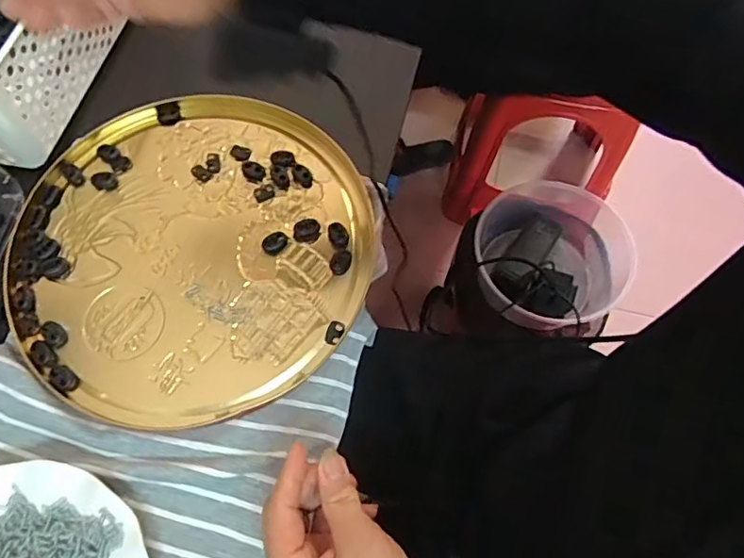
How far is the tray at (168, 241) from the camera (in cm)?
45.3
